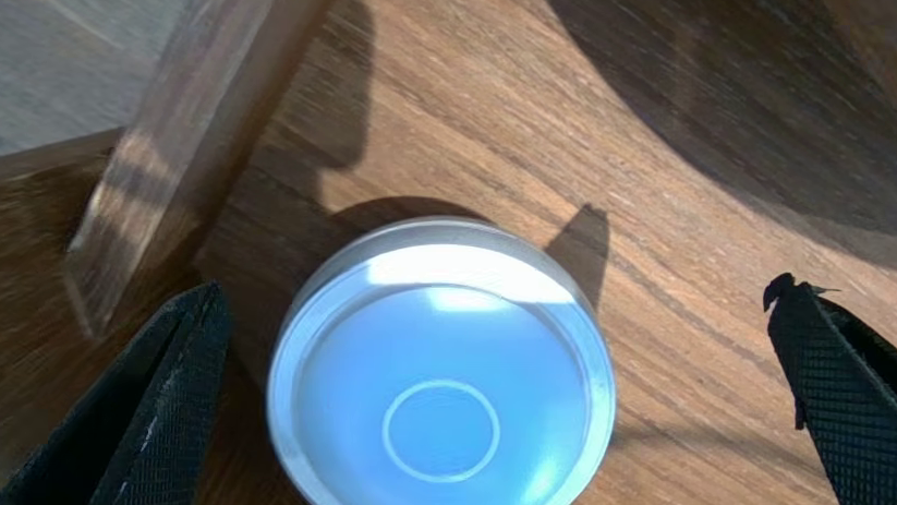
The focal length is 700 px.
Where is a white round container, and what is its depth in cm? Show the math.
Position in the image: (443, 385)
Edges: (278, 455), (595, 323)
Apparent size = sqrt((595 - 278)^2 + (455 - 323)^2) = 343 px
Real size: about 7.5 cm
Distance from the camera = focal length * real size / apparent size = 700 * 7.5 / 343 = 15.3 cm
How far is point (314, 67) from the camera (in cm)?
18.2
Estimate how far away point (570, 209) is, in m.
0.194
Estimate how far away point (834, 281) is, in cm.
19.8
